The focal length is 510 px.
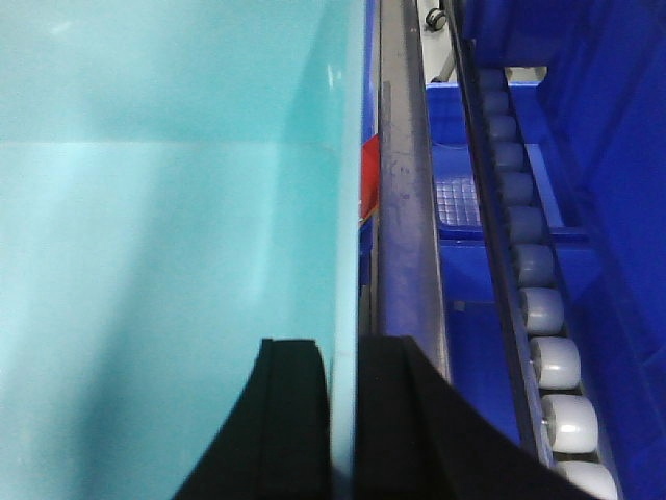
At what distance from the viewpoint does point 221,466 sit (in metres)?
0.07

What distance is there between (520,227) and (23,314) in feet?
1.03

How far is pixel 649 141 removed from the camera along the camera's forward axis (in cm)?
32.0

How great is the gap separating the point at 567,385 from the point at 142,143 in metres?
0.28

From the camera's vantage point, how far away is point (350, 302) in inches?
4.21

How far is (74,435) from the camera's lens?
0.605ft

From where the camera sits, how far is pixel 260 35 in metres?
0.19

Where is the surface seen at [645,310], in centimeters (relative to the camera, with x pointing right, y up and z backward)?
(19.2, -4.6, -31.8)

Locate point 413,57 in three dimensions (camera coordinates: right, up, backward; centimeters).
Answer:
(7.3, 15.6, -45.9)

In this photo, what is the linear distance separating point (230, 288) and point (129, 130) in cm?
8.5

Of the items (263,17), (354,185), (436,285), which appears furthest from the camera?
(436,285)

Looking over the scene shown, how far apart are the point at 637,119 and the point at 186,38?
0.944 feet

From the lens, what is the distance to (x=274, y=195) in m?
0.22

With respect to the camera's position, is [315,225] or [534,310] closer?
[315,225]

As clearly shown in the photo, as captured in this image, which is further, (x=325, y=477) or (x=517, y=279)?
(x=517, y=279)

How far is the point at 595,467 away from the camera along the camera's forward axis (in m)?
0.29

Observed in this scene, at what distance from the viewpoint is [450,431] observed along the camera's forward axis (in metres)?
0.08

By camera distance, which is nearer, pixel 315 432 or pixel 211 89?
pixel 315 432

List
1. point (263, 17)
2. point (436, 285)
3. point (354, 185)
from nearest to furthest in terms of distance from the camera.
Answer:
point (354, 185) → point (263, 17) → point (436, 285)

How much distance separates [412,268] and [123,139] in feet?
0.60

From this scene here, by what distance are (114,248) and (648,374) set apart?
29.6 centimetres

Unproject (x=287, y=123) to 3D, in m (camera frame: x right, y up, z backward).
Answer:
(-0.019, 0.048, -0.221)

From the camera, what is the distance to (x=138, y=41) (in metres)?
0.19
